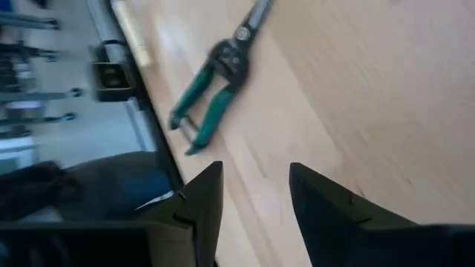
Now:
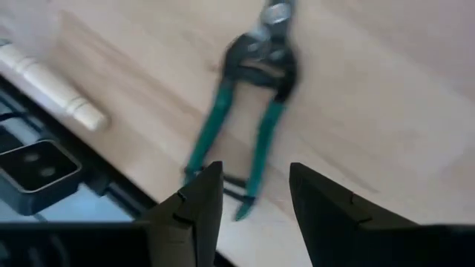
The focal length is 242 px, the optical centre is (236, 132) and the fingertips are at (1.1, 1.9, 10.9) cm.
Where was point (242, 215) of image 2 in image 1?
[193, 152]
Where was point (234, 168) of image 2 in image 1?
[197, 118]
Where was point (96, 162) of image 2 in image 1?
[142, 87]
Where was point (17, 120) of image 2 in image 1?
[117, 46]
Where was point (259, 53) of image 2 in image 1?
[229, 55]
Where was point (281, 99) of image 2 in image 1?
[232, 89]
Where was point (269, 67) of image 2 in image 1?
[230, 65]
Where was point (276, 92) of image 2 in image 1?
[230, 83]
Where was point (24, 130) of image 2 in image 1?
[118, 53]
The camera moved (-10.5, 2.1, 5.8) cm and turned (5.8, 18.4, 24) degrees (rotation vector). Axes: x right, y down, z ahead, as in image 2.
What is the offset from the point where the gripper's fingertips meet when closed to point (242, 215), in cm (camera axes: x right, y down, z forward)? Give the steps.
Match in image 1: (193, 152)
Lens distortion: small
With the camera's turn undone = (193, 152) rotated by (-5.8, -18.4, -24) degrees = (125, 216)
Parallax in x = 125 - 242 = -117 px
Pixels from centre = 125 - 236 = -111 px
Depth = (focal length × move right - pixels from centre × move ahead) / parallax = (242 × (-10.5) - (-111) × 5.8) / (-117) = (-2541 - (-643.8)) / (-117) = -1897.2 / (-117) = 16.2 cm
Right of the camera = (x - centre x) × depth / focal length = (242 - 236) × 16.2 / 242 = 0.4 cm
Down from the camera = (y - centre y) × depth / focal length = (215 - 132) × 16.2 / 242 = 5.6 cm
Offset = (right, down, depth) - fingertips = (0.4, 5.6, 16.2) - (1.1, 1.9, 10.9) = (-0.7, 3.7, 5.3) cm
Between the fingers? no
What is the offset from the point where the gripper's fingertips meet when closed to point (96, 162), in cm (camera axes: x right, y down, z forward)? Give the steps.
Match in image 1: (142, 87)
Lens distortion: small
With the camera's turn undone = (142, 87) rotated by (-5.8, -18.4, -24) degrees = (31, 174)
Parallax in x = 31 - 96 = -65 px
Pixels from centre = 31 - 236 = -205 px
Depth = (focal length × move right - pixels from centre × move ahead) / parallax = (242 × (-10.5) - (-205) × 5.8) / (-65) = (-2541 - (-1189)) / (-65) = -1352 / (-65) = 20.8 cm
Right of the camera = (x - centre x) × depth / focal length = (96 - 236) × 20.8 / 242 = -12.0 cm
Down from the camera = (y - centre y) × depth / focal length = (162 - 132) × 20.8 / 242 = 2.6 cm
Offset = (right, down, depth) - fingertips = (-12.0, 2.6, 20.8) - (1.1, 1.9, 10.9) = (-13.1, 0.7, 9.9) cm
Between the fingers? no
